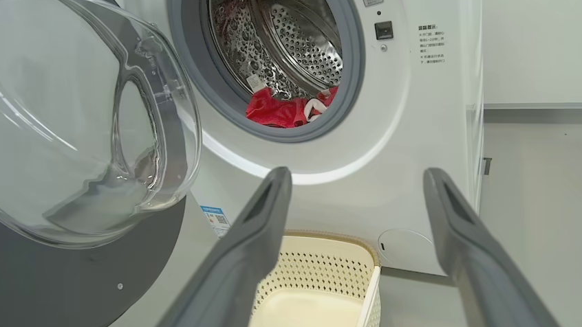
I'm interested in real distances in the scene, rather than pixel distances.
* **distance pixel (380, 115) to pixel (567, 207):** 515 mm
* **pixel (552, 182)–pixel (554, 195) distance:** 50 mm
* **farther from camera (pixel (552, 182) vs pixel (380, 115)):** pixel (552, 182)
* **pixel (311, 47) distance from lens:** 781 mm
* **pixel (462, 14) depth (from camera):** 345 mm
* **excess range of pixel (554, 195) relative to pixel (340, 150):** 143 mm
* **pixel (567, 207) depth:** 637 mm
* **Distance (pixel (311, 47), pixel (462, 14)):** 468 mm
